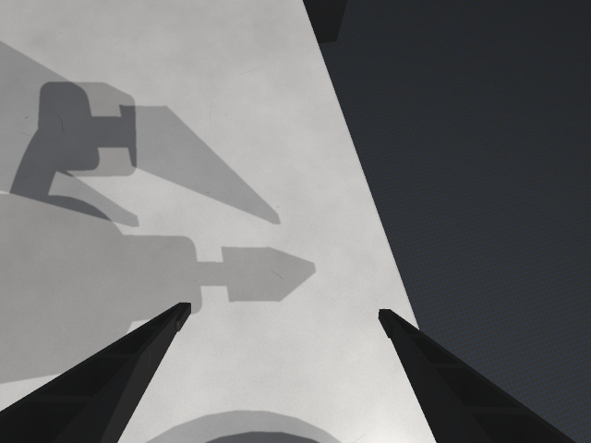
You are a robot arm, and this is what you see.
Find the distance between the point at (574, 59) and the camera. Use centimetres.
It's 145.1 cm away.

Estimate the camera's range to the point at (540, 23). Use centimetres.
Approximately 149.9 cm.

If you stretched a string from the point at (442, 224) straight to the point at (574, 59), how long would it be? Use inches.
42.5 in

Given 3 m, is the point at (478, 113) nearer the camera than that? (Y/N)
Y

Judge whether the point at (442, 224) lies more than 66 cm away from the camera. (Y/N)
Y

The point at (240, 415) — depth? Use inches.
6.3 in from the camera.

